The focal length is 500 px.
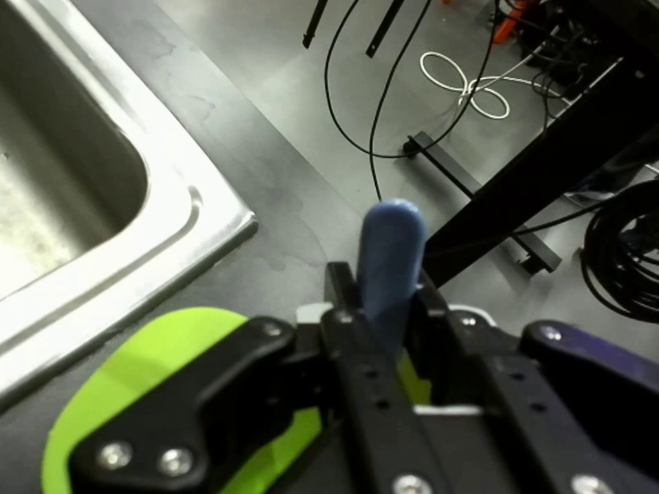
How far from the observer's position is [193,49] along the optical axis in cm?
35.8

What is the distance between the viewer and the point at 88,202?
0.38m

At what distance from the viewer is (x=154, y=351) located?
17.3 centimetres

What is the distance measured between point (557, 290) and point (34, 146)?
1.63 meters

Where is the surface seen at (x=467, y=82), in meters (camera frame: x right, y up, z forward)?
(0.546, 0.655, 2.056)

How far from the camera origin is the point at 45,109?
1.194 feet

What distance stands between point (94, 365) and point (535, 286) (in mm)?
1616

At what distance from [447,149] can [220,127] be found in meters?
1.59

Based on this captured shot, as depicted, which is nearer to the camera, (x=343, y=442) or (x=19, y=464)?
(x=343, y=442)

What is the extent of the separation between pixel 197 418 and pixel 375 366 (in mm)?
35

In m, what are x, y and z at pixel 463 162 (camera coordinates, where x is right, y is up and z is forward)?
(0.471, 0.300, 1.826)

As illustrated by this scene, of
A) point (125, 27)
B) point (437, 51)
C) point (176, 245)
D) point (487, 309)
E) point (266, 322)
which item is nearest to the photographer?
point (266, 322)

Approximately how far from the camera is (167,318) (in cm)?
18.2

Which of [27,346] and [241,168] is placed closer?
[27,346]

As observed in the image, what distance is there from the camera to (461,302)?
1529 millimetres

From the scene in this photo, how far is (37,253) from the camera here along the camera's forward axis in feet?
1.21

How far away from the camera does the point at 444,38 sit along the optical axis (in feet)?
7.07

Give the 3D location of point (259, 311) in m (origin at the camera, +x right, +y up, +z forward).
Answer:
(-0.040, -0.037, 0.281)

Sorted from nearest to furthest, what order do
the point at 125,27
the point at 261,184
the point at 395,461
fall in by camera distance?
the point at 395,461 → the point at 261,184 → the point at 125,27

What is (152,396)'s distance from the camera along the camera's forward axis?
93 millimetres

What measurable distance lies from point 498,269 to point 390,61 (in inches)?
35.22

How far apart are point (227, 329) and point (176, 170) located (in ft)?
0.50

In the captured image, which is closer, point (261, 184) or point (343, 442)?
point (343, 442)
